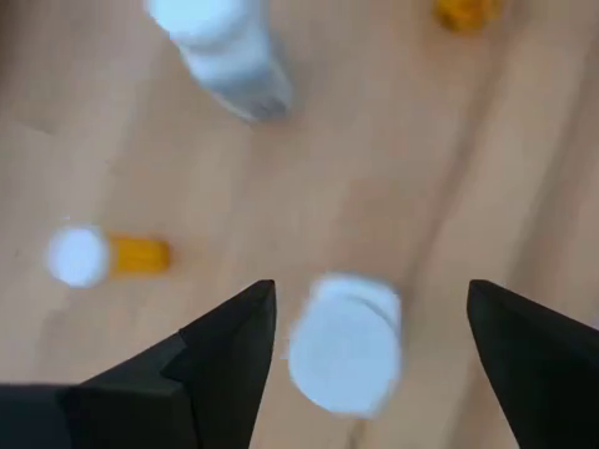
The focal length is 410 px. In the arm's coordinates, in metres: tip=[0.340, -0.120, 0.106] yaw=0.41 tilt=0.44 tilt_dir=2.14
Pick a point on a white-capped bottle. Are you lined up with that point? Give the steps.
White-capped bottle: at (345, 346)
Spot straight below the gripper: (369, 289)
Offset right in the image ≈ -0.009 m
Offset up in the image ≈ -0.019 m
Image right, in the arm's axes = (cos(yaw), sin(yaw)) = (cos(0.41), sin(0.41)) = (0.917, 0.399)
Image up, in the arm's axes = (-sin(yaw), cos(yaw)) = (-0.399, 0.917)
Move = offset right · image right + offset up · image up = -0.009 · (0.917, 0.399) + (-0.019) · (-0.399, 0.917) = (-0.001, -0.021) m
New position = tip + move = (0.340, -0.120) + (-0.001, -0.021) = (0.339, -0.141) m
Length of the move = √((-0.001)² + (-0.021)²) = 0.021 m
Lined up (within 0.02 m)? 0.021 ≥ 0.02, so no
